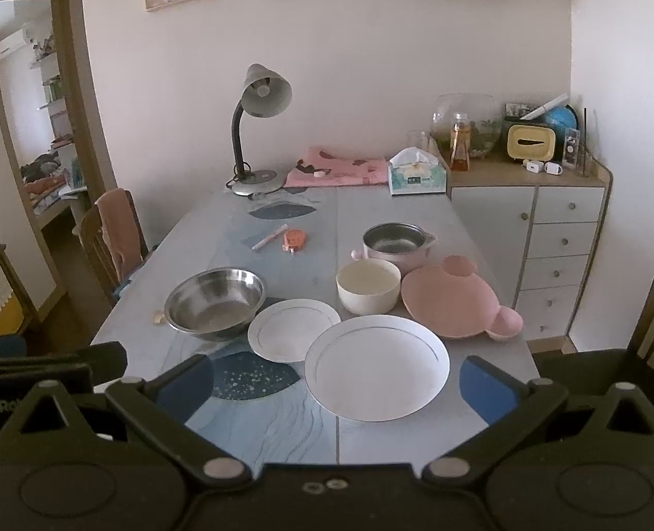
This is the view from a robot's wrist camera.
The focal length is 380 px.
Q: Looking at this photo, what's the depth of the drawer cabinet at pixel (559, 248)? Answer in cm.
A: Somewhere near 118.0 cm.
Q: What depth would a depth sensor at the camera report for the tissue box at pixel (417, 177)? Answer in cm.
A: 105.2 cm, roughly.
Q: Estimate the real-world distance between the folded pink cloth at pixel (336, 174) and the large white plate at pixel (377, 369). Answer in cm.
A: It's about 86.0 cm.
